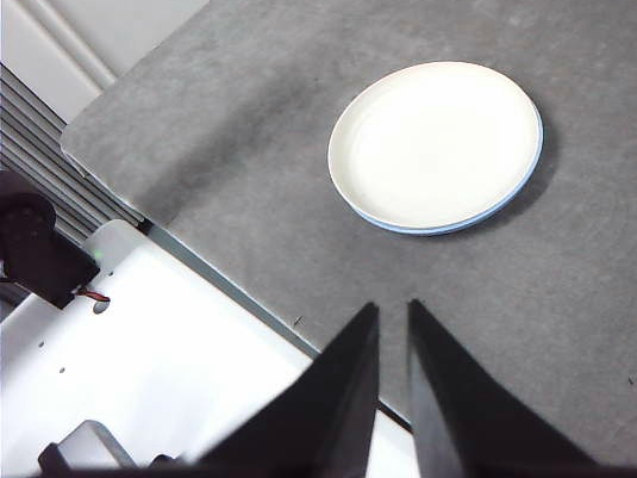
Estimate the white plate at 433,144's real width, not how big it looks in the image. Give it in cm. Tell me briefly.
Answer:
The breadth of the white plate at 433,144 is about 20 cm.
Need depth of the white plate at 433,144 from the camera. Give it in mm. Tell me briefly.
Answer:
Looking through the camera, the white plate at 433,144 is about 529 mm away.
